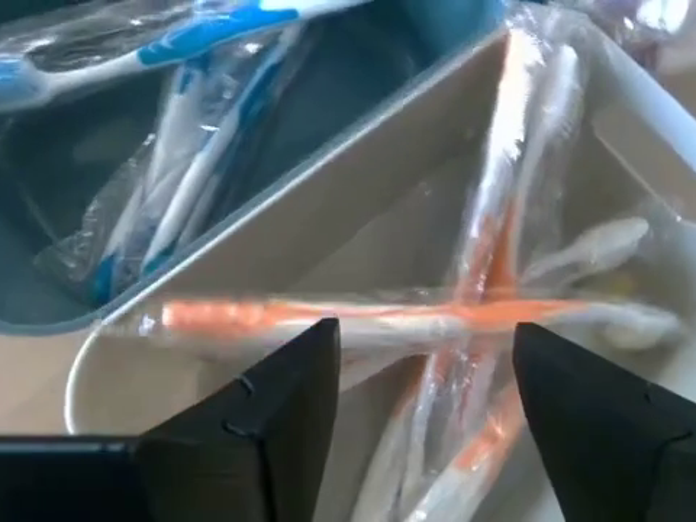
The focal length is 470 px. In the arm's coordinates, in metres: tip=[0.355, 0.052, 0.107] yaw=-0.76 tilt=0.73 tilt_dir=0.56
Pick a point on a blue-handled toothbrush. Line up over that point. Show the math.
Blue-handled toothbrush: pixel (0, 84)
Spot straight below the gripper: (370, 381)
Gap right in the image ≈ -0.133 m
Gap up in the image ≈ 0.093 m
Image right, in the arm's axes = (cos(yaw), sin(yaw)) = (cos(-0.76), sin(-0.76)) = (0.725, -0.689)
Image up, in the arm's axes = (-sin(yaw), cos(yaw)) = (0.689, 0.725)
Move = gap right × image right + gap up × image up = -0.133 × (0.725, -0.689) + 0.093 × (0.689, 0.725) = (-0.032, 0.159) m
Target = tip + move = (0.355, 0.052) + (-0.032, 0.159) = (0.323, 0.211) m
Length of the move = √((-0.032)² + 0.159²) = 0.162 m
Lined up to begin with (within 0.02 m)? 0.162 ≥ 0.02, so no
